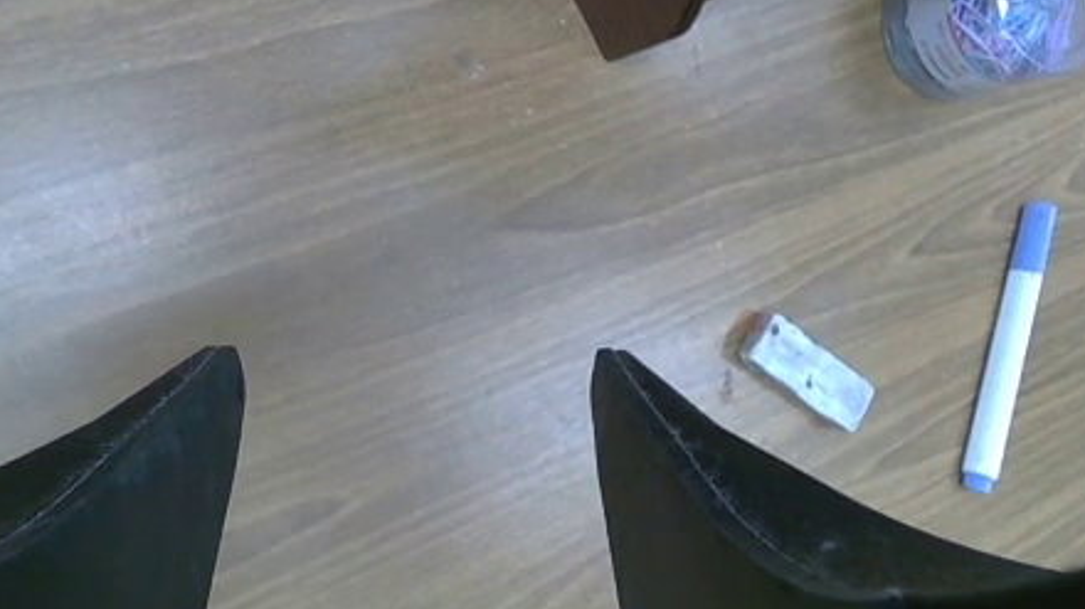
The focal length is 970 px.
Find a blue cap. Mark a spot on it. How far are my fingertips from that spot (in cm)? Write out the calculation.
Where the fingertips would meet: at (413, 370), depth ≈ 14.9 cm
Blue cap: at (1036, 223), depth ≈ 39.7 cm
Ahead = object depth - fingertip depth = 39.7 - 14.9 = 24.8 cm
Right of the fingertips ≈ 24.8 cm
Down from the fingertips ≈ -2.9 cm
Distance = √(ahead² + right² + down²) = √(24.8² + 24.8² + (-2.9)²) = 35.2 cm
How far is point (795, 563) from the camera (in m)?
0.07
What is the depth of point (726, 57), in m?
0.36
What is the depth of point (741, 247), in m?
0.36
